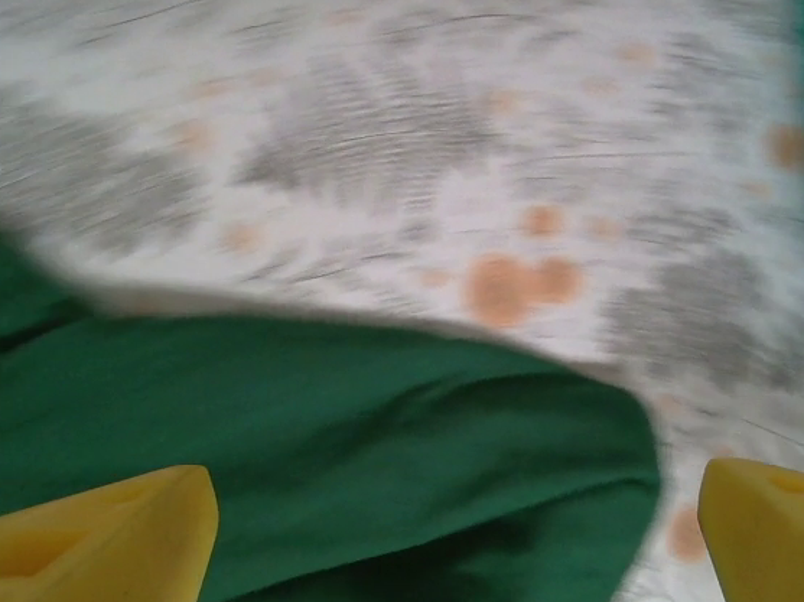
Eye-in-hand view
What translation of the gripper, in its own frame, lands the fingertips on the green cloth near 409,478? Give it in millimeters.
The gripper should go 21 mm to the left, 148 mm down and 149 mm forward.
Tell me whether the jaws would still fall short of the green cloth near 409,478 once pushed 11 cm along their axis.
Yep
